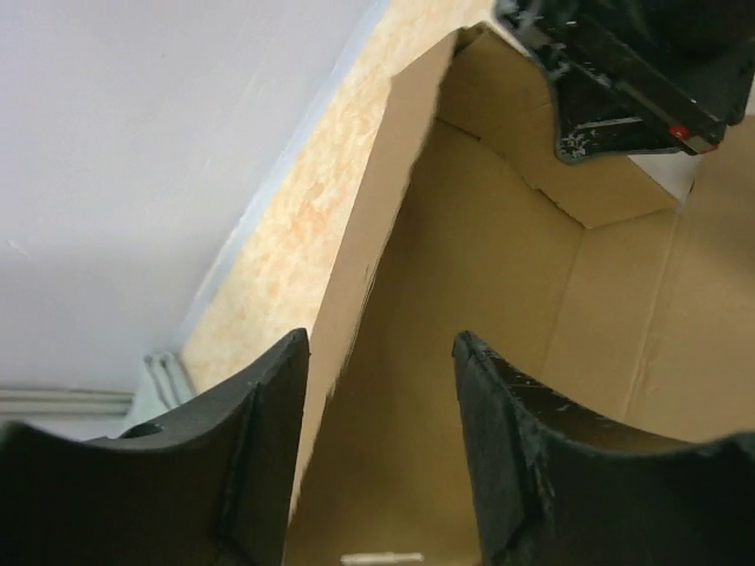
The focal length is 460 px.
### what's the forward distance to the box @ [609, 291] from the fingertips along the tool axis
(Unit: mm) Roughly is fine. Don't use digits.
one hundred fourteen millimetres

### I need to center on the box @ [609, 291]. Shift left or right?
right

